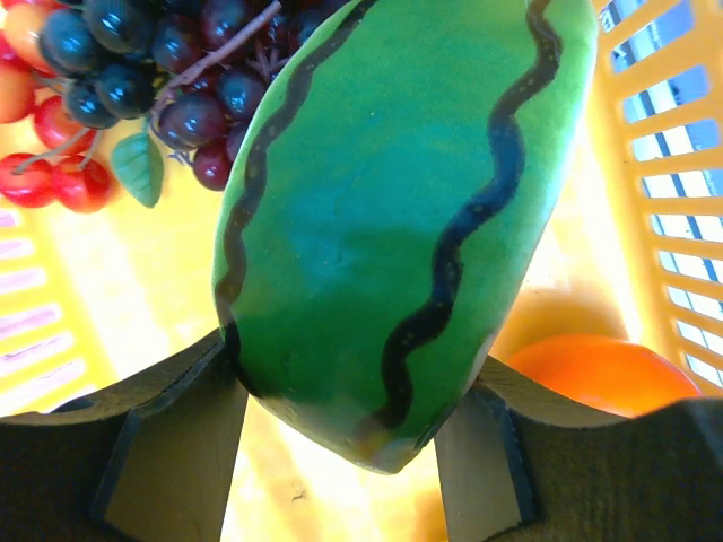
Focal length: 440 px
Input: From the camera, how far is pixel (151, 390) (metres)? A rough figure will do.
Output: 0.08 metres.
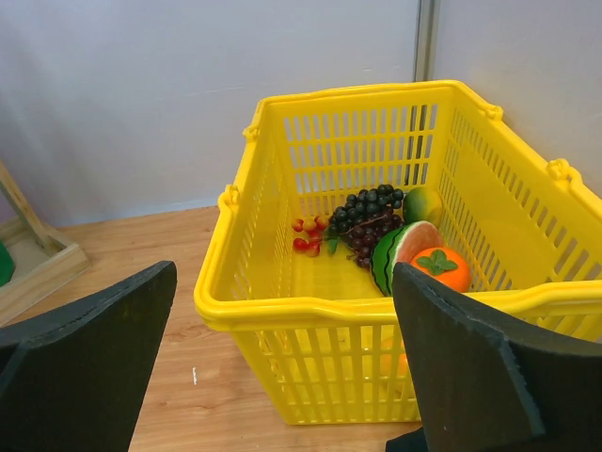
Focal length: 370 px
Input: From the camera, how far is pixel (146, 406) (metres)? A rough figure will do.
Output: 0.45 metres.
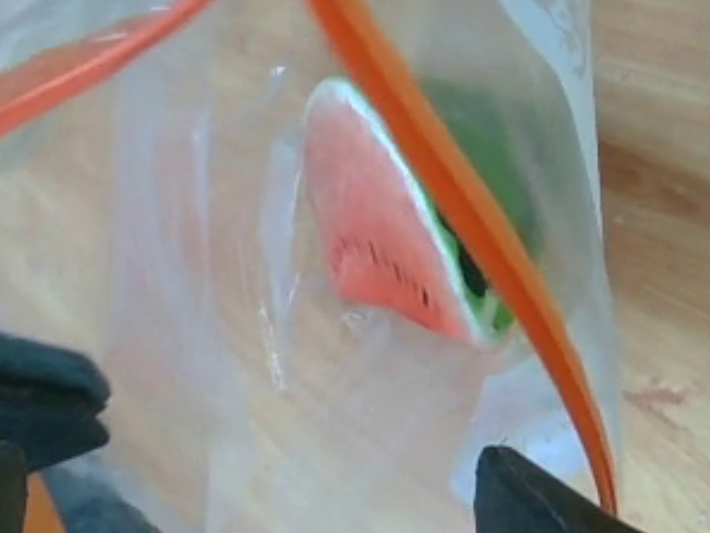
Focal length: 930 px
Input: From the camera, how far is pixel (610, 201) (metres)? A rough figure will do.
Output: 0.32 metres.
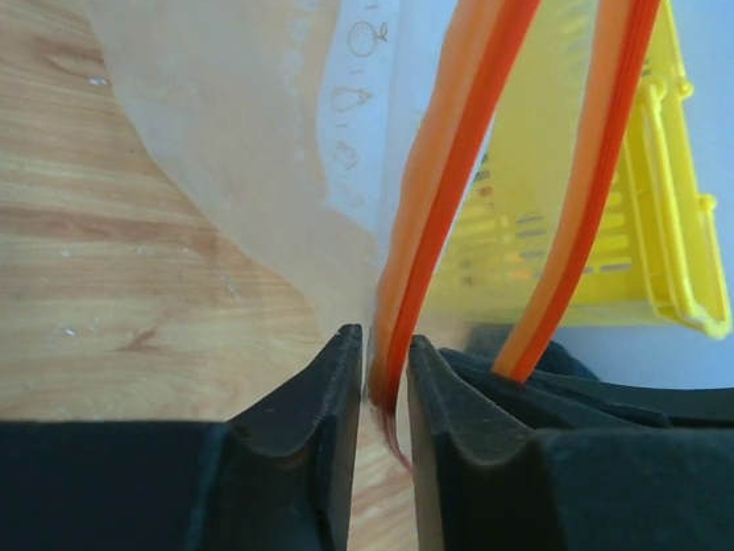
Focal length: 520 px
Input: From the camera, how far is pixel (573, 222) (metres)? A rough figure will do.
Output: 0.12 metres.
